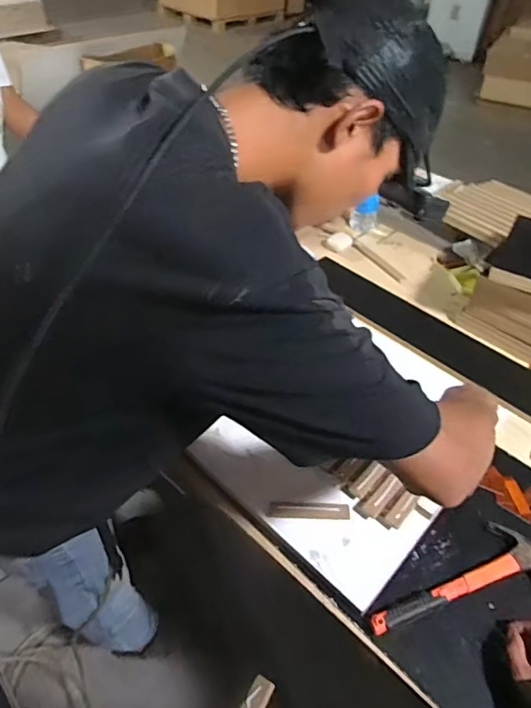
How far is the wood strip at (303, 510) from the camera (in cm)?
72.3
